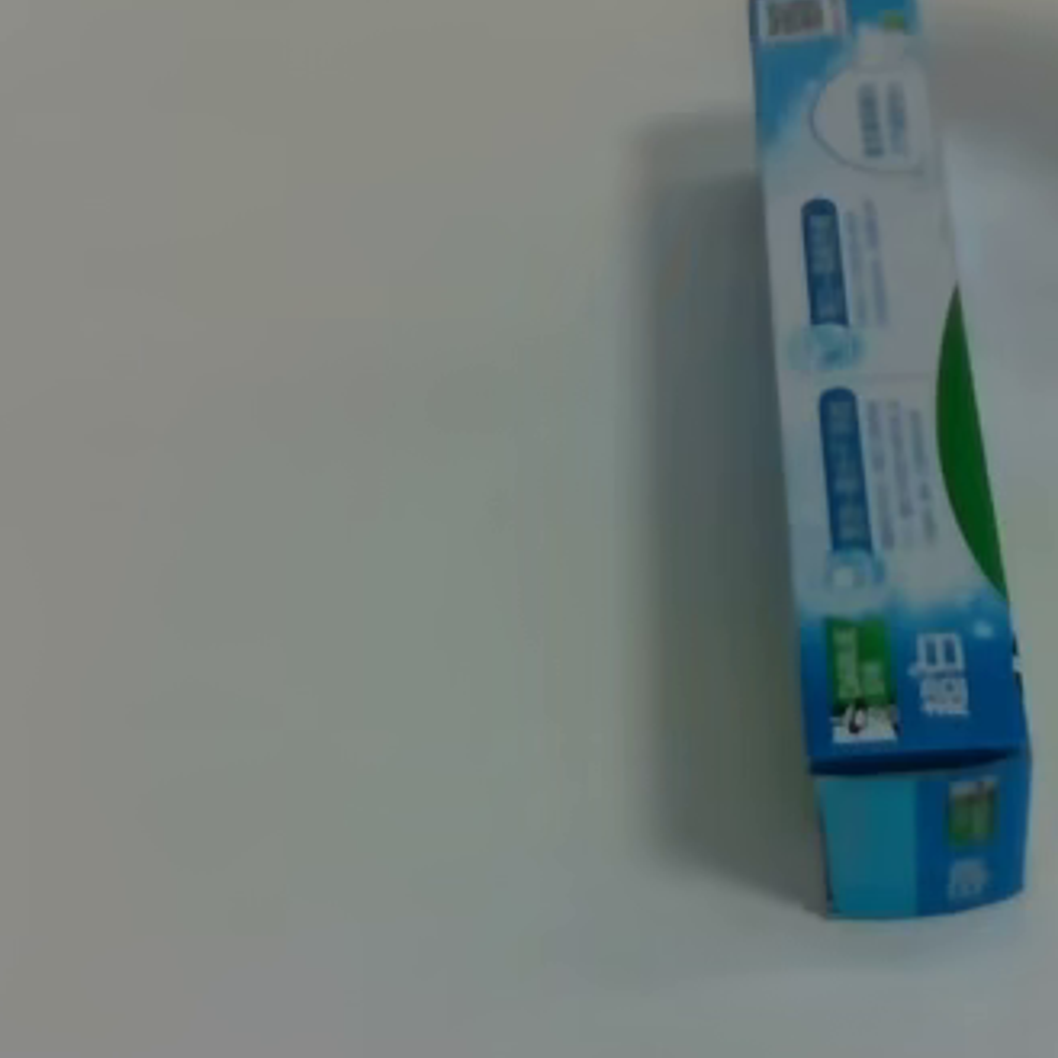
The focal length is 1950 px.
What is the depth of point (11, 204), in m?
0.608
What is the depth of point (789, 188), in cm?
46.5
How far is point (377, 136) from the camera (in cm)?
61.1
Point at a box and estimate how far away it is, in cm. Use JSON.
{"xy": [908, 654], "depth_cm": 37.9}
